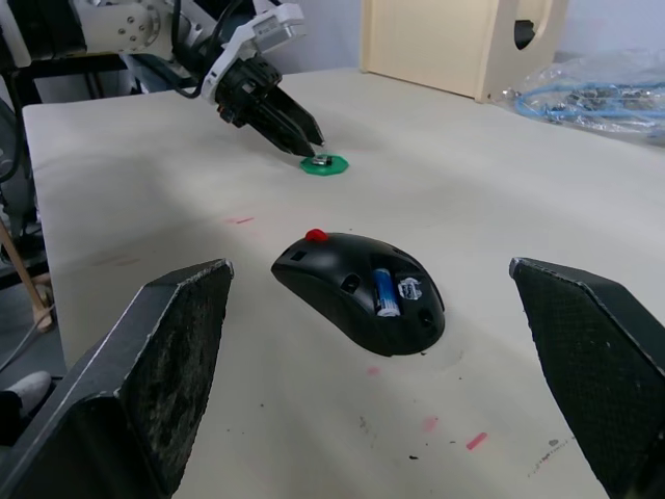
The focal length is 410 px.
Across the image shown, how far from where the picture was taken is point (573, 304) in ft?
0.25

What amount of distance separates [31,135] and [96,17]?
0.23 metres

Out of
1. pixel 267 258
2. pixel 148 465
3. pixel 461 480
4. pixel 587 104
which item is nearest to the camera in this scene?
pixel 148 465

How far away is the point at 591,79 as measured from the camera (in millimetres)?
526

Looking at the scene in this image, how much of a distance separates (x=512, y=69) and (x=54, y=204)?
61.2cm

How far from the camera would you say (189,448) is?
0.242 feet

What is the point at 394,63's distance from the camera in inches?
27.91

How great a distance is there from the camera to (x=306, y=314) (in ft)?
0.76

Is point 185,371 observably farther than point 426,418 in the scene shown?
No

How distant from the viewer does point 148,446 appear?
0.197 feet

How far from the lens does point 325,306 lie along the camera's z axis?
0.22 m

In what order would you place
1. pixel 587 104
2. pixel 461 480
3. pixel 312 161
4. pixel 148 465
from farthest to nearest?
pixel 587 104 > pixel 312 161 > pixel 461 480 > pixel 148 465

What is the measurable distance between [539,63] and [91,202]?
651 mm

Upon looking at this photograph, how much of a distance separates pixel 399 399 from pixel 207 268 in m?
0.13

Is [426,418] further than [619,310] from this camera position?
Yes

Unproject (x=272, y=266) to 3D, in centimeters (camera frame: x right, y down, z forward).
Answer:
(-3.6, 1.3, 24.8)

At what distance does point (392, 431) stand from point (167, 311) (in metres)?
0.13

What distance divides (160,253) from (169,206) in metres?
0.07

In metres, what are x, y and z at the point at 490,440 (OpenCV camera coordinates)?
(0.065, 0.079, 0.163)

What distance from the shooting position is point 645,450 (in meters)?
0.06

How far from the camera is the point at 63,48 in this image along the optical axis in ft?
1.06

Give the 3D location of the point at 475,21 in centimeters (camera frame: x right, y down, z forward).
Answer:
(20.0, -30.9, 55.8)

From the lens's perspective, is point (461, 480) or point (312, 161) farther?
point (312, 161)
